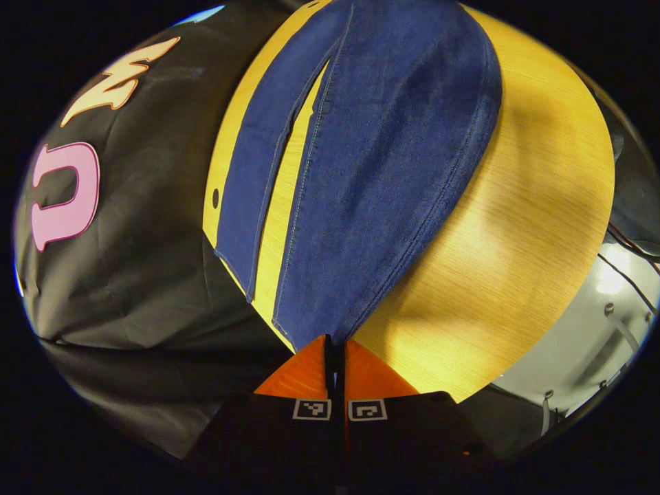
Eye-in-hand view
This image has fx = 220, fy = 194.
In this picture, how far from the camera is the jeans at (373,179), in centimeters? Roughly 15.8 centimeters from the viewpoint.
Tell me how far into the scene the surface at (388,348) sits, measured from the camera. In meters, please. That's 0.168 meters.
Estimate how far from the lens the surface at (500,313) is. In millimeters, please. It's about 105 millimeters away.
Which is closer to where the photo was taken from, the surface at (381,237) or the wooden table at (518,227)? Going with the wooden table at (518,227).
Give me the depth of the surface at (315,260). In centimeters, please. Looks like 21.8 centimeters.
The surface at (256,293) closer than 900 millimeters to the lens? yes
